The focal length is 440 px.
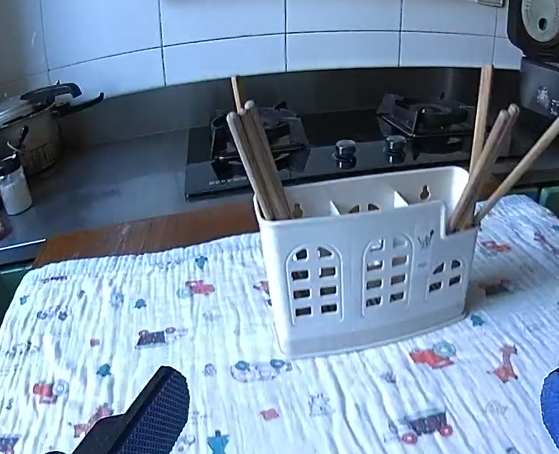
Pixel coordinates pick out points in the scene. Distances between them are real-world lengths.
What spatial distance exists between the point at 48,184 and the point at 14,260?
10.60 inches

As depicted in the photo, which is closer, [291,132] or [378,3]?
[291,132]

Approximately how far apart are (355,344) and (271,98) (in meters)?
0.900

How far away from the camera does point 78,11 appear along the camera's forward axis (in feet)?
3.223

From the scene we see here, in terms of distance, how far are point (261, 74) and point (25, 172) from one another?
2.170 ft

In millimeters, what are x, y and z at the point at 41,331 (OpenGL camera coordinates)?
(-288, -116, -458)

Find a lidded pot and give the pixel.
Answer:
[26, 125]

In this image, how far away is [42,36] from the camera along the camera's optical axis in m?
0.989

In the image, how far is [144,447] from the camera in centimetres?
8.8

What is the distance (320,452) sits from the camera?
11.91 inches

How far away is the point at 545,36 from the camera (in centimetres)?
103.3

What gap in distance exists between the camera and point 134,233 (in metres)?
0.651

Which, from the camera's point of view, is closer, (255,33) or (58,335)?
(58,335)

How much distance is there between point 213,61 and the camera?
1.121 meters

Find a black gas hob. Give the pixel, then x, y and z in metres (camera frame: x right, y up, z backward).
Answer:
(340, 143), at (0.119, 0.168, -0.871)

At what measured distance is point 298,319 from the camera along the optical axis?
379 mm

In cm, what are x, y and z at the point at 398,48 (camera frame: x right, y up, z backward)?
(32.5, 52.4, -117.2)

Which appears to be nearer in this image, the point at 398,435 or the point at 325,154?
the point at 398,435

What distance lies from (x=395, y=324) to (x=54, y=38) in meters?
1.123

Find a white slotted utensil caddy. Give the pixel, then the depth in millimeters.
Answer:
(372, 268), 359 millimeters
